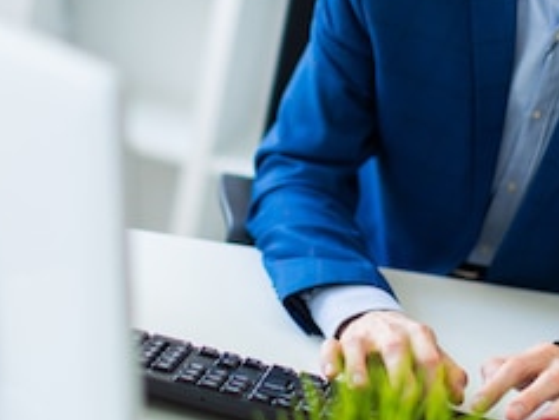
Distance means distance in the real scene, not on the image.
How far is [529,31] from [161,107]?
185 cm

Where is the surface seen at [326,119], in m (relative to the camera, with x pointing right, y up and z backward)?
(0.05, 0.09, -1.78)

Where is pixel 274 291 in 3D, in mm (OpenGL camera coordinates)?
(-4, -73, -1619)

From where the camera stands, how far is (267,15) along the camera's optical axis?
11.3 ft

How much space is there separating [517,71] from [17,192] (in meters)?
0.97

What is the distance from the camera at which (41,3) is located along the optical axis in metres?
3.43

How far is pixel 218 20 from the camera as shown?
3.26 meters

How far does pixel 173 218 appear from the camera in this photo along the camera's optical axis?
141 inches

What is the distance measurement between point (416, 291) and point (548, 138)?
0.24 m

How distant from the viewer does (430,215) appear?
1880 millimetres

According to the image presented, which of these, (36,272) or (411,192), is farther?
(411,192)

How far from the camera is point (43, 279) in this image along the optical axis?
3.03 feet

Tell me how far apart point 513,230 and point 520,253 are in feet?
0.13

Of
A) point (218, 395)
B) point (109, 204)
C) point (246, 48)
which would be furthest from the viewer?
point (246, 48)

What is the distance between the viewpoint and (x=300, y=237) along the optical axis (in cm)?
163

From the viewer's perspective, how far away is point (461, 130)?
1.81 meters

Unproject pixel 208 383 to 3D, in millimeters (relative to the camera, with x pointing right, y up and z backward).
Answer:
(-54, -132, -1378)

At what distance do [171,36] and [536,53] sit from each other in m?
1.89

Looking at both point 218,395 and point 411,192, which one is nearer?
point 218,395

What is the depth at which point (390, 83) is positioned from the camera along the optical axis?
179 centimetres

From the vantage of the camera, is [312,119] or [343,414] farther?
[312,119]

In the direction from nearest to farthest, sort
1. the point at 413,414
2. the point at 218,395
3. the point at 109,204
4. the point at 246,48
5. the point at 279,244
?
the point at 109,204 < the point at 413,414 < the point at 218,395 < the point at 279,244 < the point at 246,48

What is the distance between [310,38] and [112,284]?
3.60 ft
